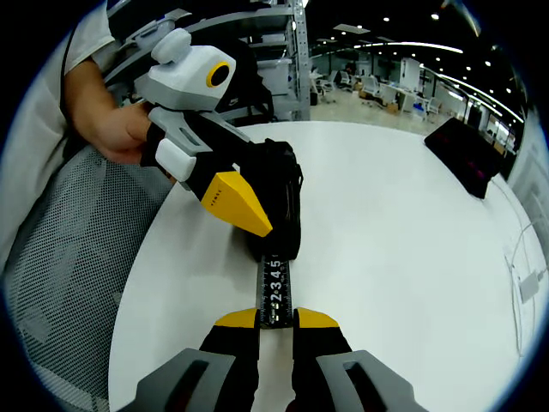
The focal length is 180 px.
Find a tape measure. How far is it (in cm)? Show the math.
Position in the image: (273, 274)
Opposite edges: (257, 291), (290, 291)
Size in pixels = 290 - 257 = 33 px
True size ~ 2.3 cm
Distance = focal length * true size / size in pixels = 180 * 2.3 / 33 = 12.5 cm
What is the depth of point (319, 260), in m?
0.160
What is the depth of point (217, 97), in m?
0.153
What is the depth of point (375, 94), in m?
3.040
